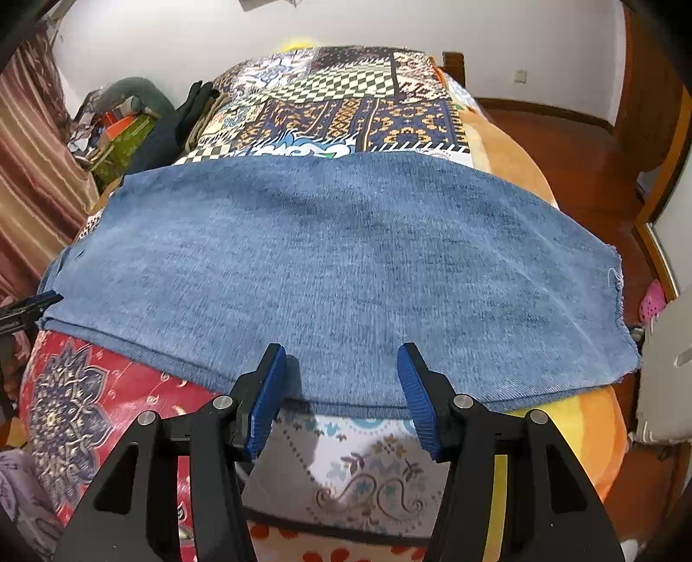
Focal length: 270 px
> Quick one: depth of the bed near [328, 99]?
About 31.4 cm
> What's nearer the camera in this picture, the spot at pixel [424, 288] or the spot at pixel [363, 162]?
The spot at pixel [424, 288]
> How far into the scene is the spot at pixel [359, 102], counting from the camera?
About 28.6 cm
